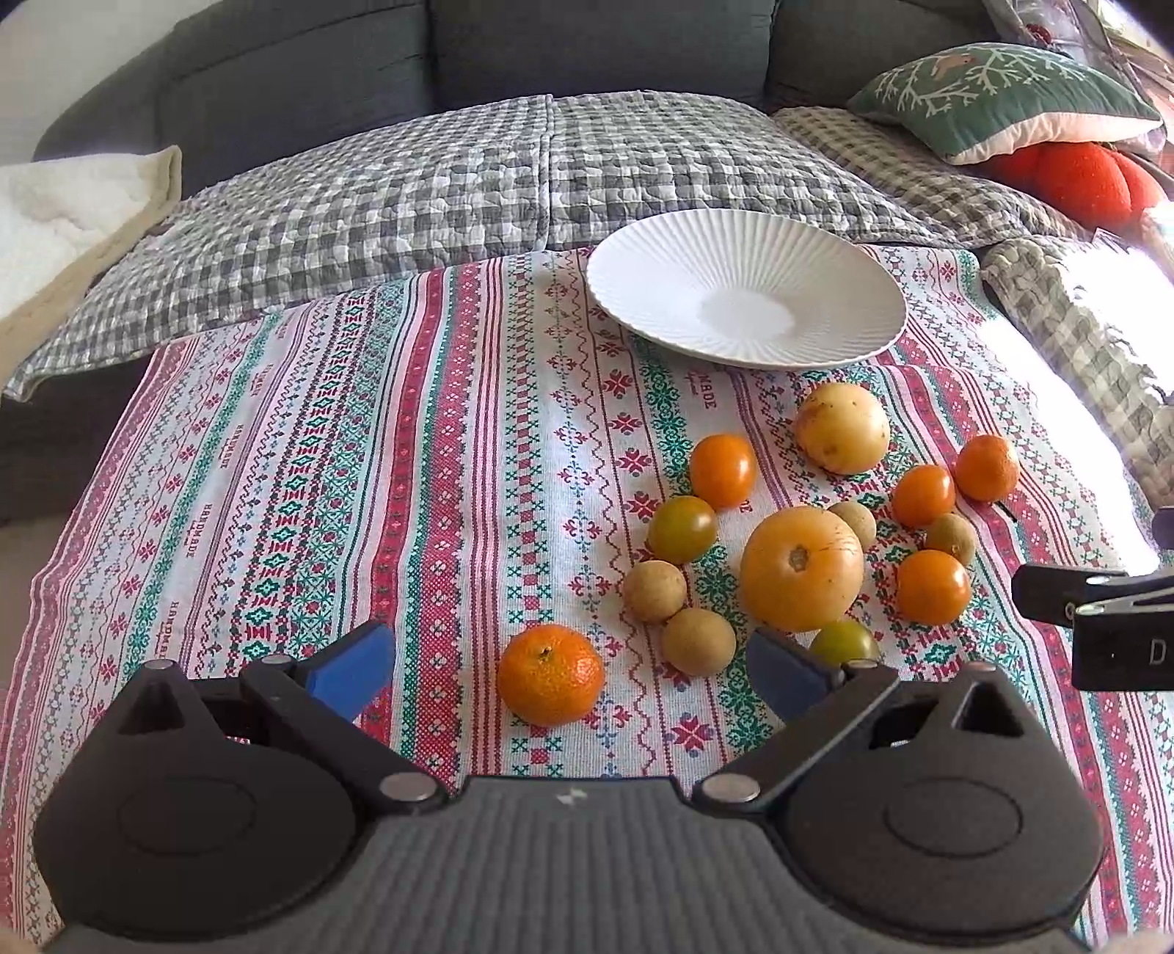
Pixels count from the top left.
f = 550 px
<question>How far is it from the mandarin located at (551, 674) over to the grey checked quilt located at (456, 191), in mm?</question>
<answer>approx. 418 millimeters</answer>
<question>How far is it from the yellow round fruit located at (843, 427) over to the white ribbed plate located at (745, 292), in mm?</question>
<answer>approx. 166 millimeters</answer>
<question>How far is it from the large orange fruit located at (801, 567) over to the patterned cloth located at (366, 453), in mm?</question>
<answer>approx. 238 millimeters</answer>
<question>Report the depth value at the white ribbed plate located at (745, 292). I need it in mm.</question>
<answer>approx. 361 millimeters</answer>
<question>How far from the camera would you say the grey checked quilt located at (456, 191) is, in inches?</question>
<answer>approx. 16.4 inches</answer>
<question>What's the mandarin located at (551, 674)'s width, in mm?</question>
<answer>approx. 37 millimeters</answer>
